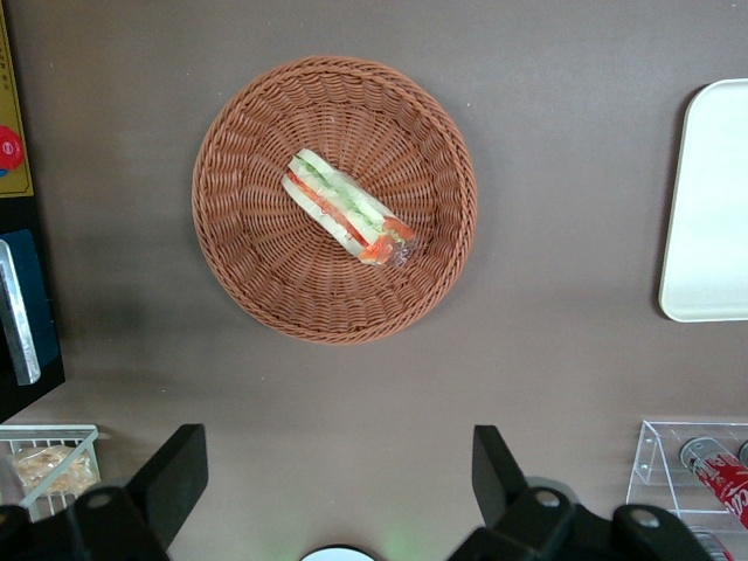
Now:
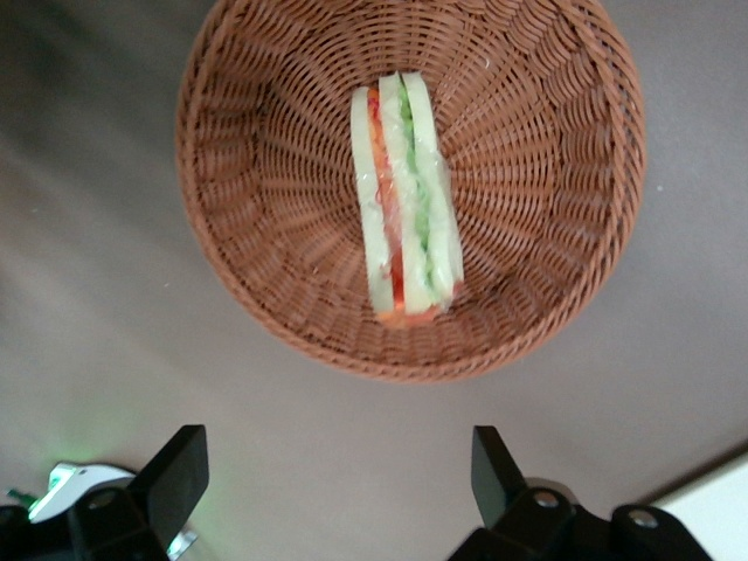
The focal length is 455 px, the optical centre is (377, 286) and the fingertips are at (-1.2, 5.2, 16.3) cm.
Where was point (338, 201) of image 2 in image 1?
[317, 244]
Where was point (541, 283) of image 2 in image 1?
[450, 198]
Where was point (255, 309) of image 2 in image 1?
[315, 335]
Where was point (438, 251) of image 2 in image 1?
[365, 208]
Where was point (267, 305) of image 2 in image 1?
[321, 329]
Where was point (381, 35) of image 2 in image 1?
[275, 147]
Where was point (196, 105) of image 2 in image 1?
[213, 246]
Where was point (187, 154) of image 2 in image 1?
[224, 275]
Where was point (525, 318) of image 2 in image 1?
[456, 219]
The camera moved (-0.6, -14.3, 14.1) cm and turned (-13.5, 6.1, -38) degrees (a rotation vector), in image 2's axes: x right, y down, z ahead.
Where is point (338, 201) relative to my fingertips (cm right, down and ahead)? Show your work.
Match in image 1: (317, 244)
Lens distortion: small
Corrected for the turn = (317, 244) rotated by (13.5, -6.1, 38) degrees = (343, 90)
Disparity in y = 90 - 201 = -111 px
Pixels from centre = 90 - 286 = -196 px
Depth = (focal length * move down - pixels from centre * move ahead) / disparity = (455 * (-14.3) - (-196) * 14.1) / (-111) = (-6506.5 - (-2763.6)) / (-111) = -3742.9 / (-111) = 33.7 cm
Right of the camera = (x - centre x) * depth / focal length = (338 - 377) * 33.7 / 455 = -2.9 cm
Down from the camera = (y - centre y) * depth / focal length = (201 - 286) * 33.7 / 455 = -6.3 cm
From the fingertips = (right, down, depth) - fingertips = (-2.9, -6.3, 33.7) - (-1.2, 5.2, 16.3) = (-1.7, -11.5, 17.4) cm
Would closing now pinch that exact spot? no
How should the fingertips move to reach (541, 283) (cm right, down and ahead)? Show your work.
Match in image 1: (450, 198)
Lens distortion: small
Corrected for the turn = (450, 198) rotated by (13.5, -6.1, 38) degrees = (483, 143)
Disparity in y = 143 - 283 = -140 px
Pixels from centre = 143 - 286 = -143 px
Depth = (focal length * move down - pixels from centre * move ahead) / disparity = (455 * (-14.3) - (-143) * 14.1) / (-140) = (-6506.5 - (-2016.3)) / (-140) = -4490.2 / (-140) = 32.1 cm
Right of the camera = (x - centre x) * depth / focal length = (541 - 377) * 32.1 / 455 = 11.6 cm
Down from the camera = (y - centre y) * depth / focal length = (283 - 286) * 32.1 / 455 = -0.2 cm
From the fingertips = (right, down, depth) - fingertips = (11.6, -0.2, 32.1) - (-1.2, 5.2, 16.3) = (12.8, -5.4, 15.8) cm
Would closing now pinch that exact spot? no
